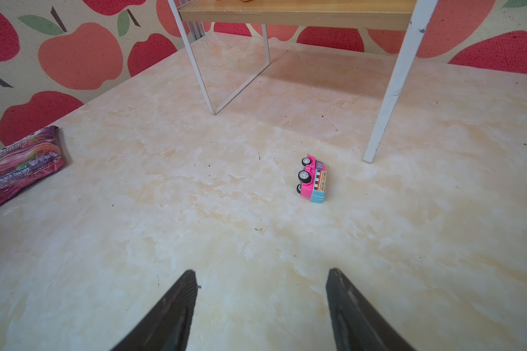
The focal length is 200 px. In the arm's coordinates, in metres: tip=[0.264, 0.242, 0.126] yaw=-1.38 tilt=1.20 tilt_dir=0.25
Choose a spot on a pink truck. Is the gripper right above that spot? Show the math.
Pink truck: at (312, 179)
Spot straight below the gripper: (280, 317)
Offset right in the picture: about 0.049 m
Offset up in the picture: about 0.123 m
Picture right, in the arm's axes = (cos(yaw), sin(yaw)) = (cos(-1.38), sin(-1.38)) = (0.190, -0.982)
Picture up, in the arm's axes = (-sin(yaw), cos(yaw)) = (0.982, 0.190)
Move = offset right * picture right + offset up * picture up = 0.049 * (0.190, -0.982) + 0.123 * (0.982, 0.190) = (0.130, -0.025) m
Goal = tip + move = (0.264, 0.242) + (0.130, -0.025) = (0.394, 0.217) m
Distance to move = sqrt(0.130^2 + (-0.025)^2) = 0.132 m
Lined up (within 0.02 m)? 0.132 >= 0.02, so no
